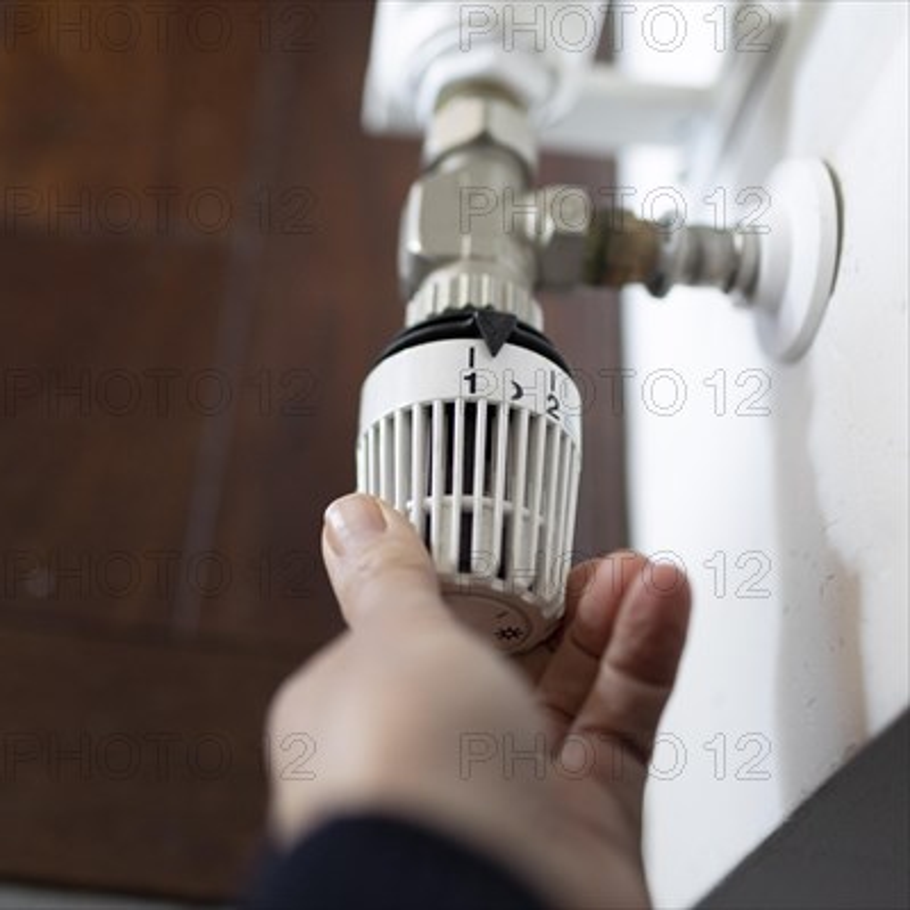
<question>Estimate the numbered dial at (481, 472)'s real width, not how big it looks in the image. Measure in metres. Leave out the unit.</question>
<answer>0.049</answer>
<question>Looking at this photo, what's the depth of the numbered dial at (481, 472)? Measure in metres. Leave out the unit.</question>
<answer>0.493</answer>
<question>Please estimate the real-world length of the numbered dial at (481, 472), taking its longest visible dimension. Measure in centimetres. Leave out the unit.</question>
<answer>7.2</answer>
